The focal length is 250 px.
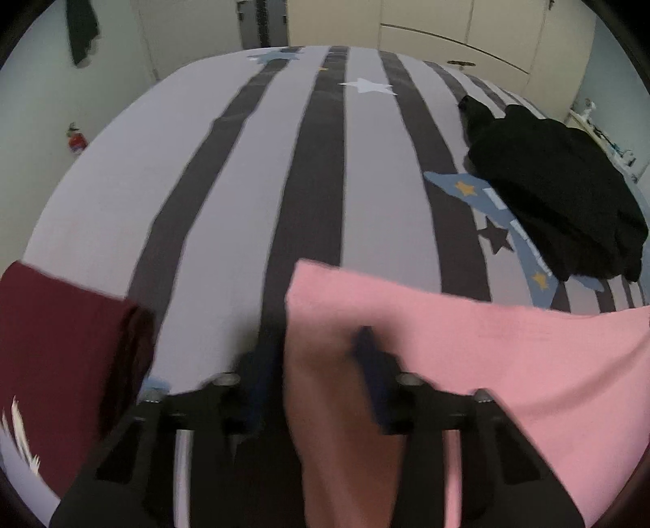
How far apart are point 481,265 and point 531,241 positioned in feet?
0.25

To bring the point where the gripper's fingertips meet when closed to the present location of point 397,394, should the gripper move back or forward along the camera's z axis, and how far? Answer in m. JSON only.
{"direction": "back", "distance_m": 0.058}

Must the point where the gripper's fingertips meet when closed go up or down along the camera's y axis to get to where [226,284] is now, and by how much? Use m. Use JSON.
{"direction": "up", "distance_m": 0.024}

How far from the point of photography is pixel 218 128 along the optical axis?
0.22 meters

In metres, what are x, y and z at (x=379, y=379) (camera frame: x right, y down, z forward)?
(0.021, 0.040, 0.080)

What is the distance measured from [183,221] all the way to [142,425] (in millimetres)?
146

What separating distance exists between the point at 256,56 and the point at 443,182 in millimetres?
471

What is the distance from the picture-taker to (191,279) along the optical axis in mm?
140

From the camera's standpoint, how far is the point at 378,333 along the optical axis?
0.12m

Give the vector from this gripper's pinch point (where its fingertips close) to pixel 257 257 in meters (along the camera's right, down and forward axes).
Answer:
(-0.037, -0.040, 0.016)

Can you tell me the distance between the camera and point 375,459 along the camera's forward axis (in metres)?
0.09

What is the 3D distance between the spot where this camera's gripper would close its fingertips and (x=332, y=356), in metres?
0.02

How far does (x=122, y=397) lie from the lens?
0.10 meters

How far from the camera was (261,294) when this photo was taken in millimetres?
135

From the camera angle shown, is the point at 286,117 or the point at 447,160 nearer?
the point at 447,160

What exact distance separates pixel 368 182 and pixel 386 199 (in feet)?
0.07

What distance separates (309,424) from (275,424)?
0.055 feet

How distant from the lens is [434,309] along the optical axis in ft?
0.42

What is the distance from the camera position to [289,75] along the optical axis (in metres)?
0.29

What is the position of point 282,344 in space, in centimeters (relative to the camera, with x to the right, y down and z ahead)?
(-1.8, 3.9, 12.0)

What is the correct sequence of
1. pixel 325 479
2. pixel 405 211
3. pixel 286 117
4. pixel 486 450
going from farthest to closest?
pixel 286 117
pixel 405 211
pixel 325 479
pixel 486 450

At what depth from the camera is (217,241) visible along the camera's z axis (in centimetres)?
15.3

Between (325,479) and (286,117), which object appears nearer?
(325,479)

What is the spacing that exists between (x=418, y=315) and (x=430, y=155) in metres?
0.15

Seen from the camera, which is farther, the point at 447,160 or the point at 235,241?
the point at 447,160

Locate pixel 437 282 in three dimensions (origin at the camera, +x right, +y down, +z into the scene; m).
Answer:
(0.071, 0.010, 0.139)

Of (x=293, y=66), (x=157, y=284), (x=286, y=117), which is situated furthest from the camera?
(x=293, y=66)
